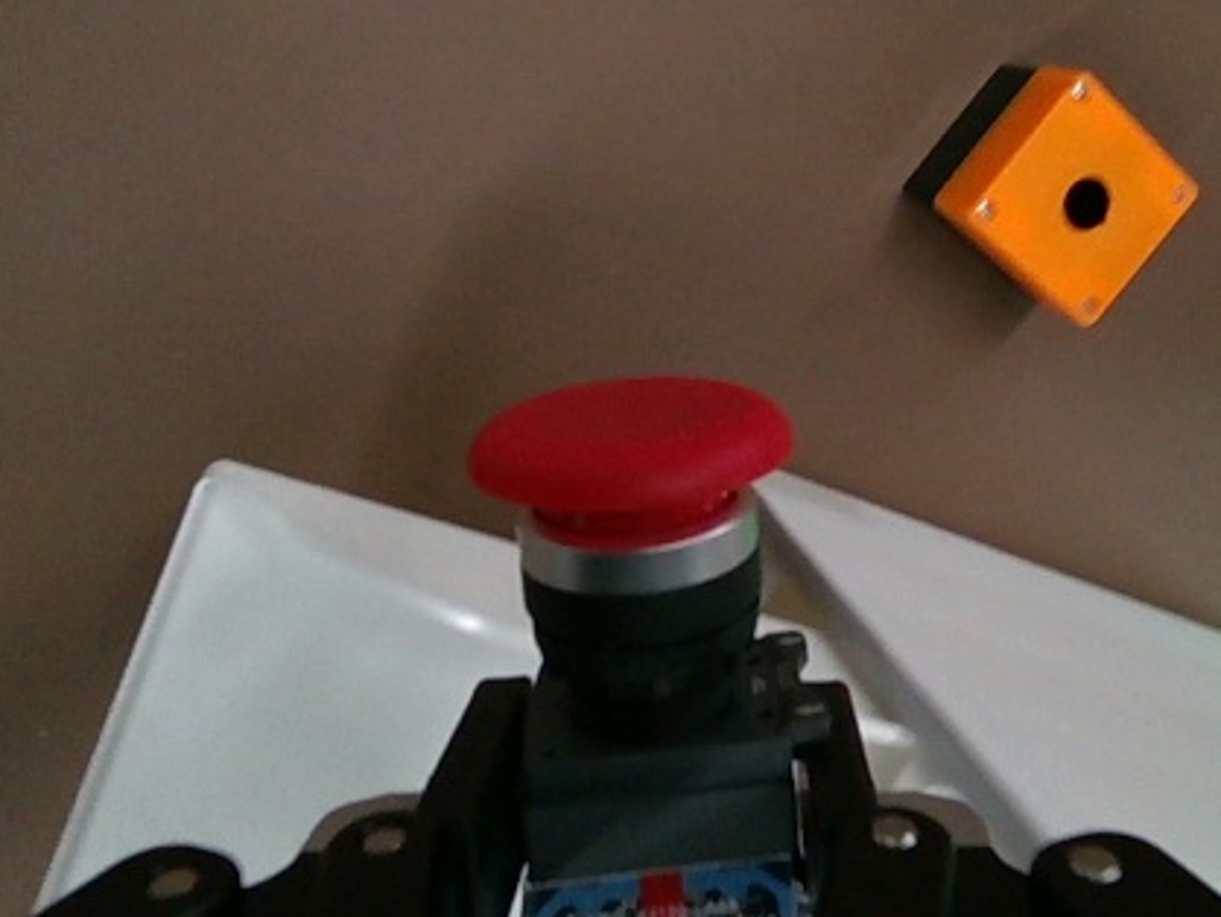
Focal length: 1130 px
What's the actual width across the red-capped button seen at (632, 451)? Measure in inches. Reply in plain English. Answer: The span of the red-capped button seen at (632, 451) from edge to edge is 1.5 inches.
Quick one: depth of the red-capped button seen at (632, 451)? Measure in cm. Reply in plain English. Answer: Measured from the camera, the red-capped button seen at (632, 451) is 12.8 centimeters away.
